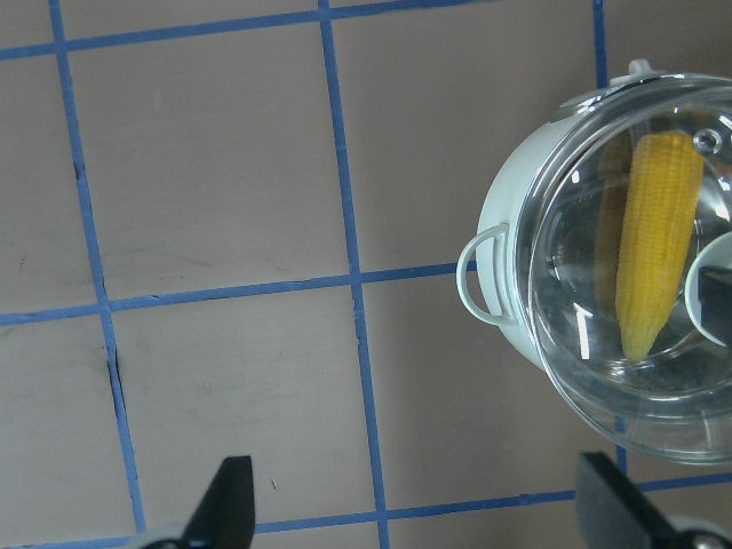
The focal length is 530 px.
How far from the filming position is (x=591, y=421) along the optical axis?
0.385 metres

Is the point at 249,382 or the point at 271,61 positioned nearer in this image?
the point at 271,61

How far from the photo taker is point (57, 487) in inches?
20.63

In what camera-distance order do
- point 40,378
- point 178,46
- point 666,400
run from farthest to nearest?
point 40,378, point 178,46, point 666,400

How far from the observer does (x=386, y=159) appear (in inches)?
19.08

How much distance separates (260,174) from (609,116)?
293 mm

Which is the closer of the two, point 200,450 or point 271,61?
point 271,61

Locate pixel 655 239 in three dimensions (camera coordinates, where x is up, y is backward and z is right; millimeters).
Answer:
(26, -399, 215)

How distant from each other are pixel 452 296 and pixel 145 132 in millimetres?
321

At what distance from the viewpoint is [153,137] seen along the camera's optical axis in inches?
19.02

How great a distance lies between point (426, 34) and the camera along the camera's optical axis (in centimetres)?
47.1

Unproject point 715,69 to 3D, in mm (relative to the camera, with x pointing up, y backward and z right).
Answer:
(184, -474, 310)

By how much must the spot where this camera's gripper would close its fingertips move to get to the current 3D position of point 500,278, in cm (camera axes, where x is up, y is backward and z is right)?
(5.5, -21.8, 8.1)

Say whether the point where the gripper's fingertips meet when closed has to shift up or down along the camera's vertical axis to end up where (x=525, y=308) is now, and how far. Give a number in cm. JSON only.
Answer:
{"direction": "up", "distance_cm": 3.5}

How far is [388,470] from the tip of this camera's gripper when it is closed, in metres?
0.384

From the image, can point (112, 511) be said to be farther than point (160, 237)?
Yes

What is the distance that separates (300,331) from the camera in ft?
1.652

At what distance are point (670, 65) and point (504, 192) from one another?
0.723ft

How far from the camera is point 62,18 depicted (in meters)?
0.472

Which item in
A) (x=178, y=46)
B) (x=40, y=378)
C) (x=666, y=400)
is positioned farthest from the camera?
(x=40, y=378)

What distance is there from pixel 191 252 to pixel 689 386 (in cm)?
43.1

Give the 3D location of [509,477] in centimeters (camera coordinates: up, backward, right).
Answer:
(-20.1, -51.9, 13.6)

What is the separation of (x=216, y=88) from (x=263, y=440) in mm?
335

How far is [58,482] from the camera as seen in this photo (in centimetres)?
52.3

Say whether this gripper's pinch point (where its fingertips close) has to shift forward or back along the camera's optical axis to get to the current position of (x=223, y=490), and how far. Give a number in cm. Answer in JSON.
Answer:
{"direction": "back", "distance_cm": 3.6}

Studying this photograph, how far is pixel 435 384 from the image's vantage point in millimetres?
509

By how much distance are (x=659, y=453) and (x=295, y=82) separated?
1.399 feet
